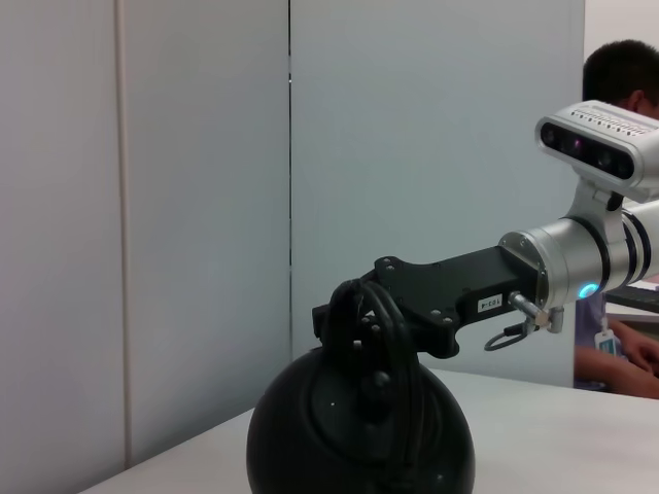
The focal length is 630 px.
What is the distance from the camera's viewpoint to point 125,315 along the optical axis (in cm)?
56.7

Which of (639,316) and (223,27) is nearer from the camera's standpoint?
(223,27)

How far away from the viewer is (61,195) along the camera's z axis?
0.495m

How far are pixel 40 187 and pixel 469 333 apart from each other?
57.4 centimetres

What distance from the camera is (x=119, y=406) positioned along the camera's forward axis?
56.5 centimetres

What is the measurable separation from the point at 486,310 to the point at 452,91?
496mm

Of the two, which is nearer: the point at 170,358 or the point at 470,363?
the point at 170,358

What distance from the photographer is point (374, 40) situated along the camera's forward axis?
84.1 centimetres

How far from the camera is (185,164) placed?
650 millimetres

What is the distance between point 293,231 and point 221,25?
311 mm

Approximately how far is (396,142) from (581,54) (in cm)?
24.3

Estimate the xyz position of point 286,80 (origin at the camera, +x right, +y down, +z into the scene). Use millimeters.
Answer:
(-50, -235, 875)

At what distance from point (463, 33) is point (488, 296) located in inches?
20.60

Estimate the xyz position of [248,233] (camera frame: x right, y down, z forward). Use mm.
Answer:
(-93, -21, 785)

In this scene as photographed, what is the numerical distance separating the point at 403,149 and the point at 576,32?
0.247 metres

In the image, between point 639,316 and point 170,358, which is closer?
point 170,358

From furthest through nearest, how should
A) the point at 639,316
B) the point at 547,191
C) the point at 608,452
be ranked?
the point at 639,316, the point at 547,191, the point at 608,452

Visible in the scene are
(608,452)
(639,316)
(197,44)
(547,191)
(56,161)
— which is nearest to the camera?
(56,161)

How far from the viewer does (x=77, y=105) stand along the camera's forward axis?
0.508 meters

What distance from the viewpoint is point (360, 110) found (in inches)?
33.76

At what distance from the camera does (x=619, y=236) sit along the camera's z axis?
0.396 metres

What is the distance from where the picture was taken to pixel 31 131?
468mm

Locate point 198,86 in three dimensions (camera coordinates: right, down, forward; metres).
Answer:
(-0.132, -0.173, 0.667)
